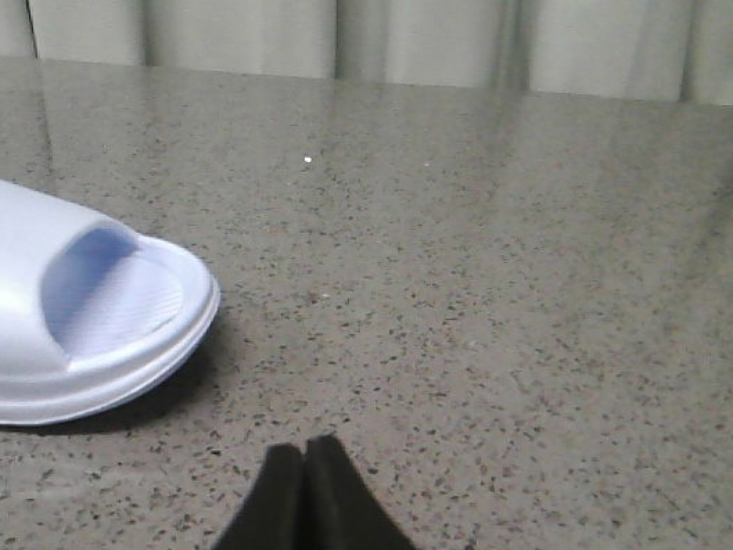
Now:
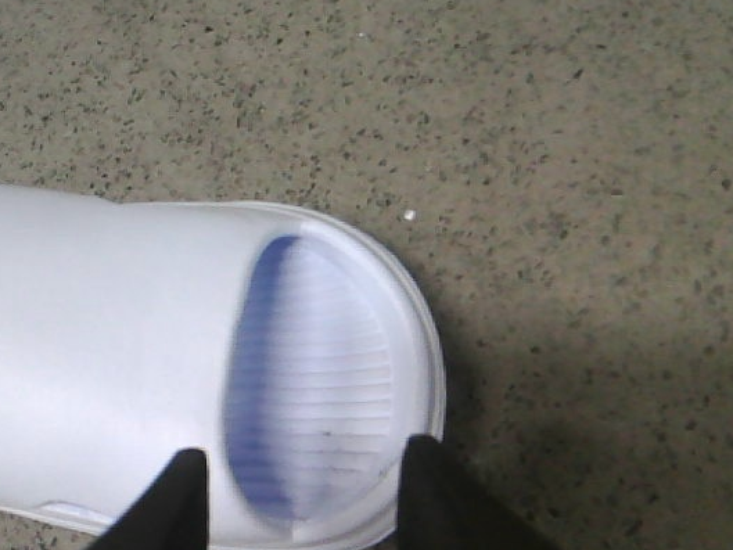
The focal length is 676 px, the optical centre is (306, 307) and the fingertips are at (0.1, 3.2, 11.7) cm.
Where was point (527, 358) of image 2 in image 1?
[276, 350]
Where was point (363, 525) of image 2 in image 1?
[129, 362]
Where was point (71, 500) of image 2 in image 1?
out of view
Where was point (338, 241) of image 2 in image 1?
[167, 246]
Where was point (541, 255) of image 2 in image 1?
[297, 308]
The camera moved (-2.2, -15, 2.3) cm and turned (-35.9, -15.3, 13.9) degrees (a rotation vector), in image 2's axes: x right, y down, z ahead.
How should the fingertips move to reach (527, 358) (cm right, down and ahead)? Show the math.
Match in image 1: (276, 350)
Lens distortion: small
Corrected for the turn = (276, 350) rotated by (35.9, 15.3, -13.9) degrees = (428, -141)
Parallax in y = -141 - 358 = -499 px
Pixels from centre = -141 - 307 = -448 px
Depth = (focal length · move down - pixels from centre · move ahead) / parallax = (676 · (-15) - (-448) · 2.3) / (-499) = (-10140 - (-1030.4)) / (-499) = -9109.6 / (-499) = 18.3 cm
Right of the camera = (x - centre x) · depth / focal length = (527 - 306) · 18.3 / 676 = 6.0 cm
Down from the camera = (y - centre y) · depth / focal length = (358 - 307) · 18.3 / 676 = 1.4 cm
From the fingertips = (right, down, depth) - fingertips = (6.0, 1.4, 18.3) - (0.1, 3.2, 11.7) = (5.9, -1.8, 6.6) cm
Between the fingers? no
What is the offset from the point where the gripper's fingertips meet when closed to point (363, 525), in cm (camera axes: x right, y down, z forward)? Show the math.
Match in image 1: (129, 362)
Lens distortion: small
Corrected for the turn = (129, 362) rotated by (35.9, 15.3, -13.9) degrees = (269, -69)
Parallax in y = -69 - 525 = -594 px
Pixels from centre = -69 - 307 = -376 px
Depth = (focal length · move down - pixels from centre · move ahead) / parallax = (676 · (-15) - (-376) · 2.3) / (-594) = (-10140 - (-864.8)) / (-594) = -9275.2 / (-594) = 15.6 cm
Right of the camera = (x - centre x) · depth / focal length = (363 - 306) · 15.6 / 676 = 1.3 cm
Down from the camera = (y - centre y) · depth / focal length = (525 - 307) · 15.6 / 676 = 5.0 cm
From the fingertips = (right, down, depth) - fingertips = (1.3, 5.0, 15.6) - (0.1, 3.2, 11.7) = (1.2, 1.8, 3.9) cm
Between the fingers? no
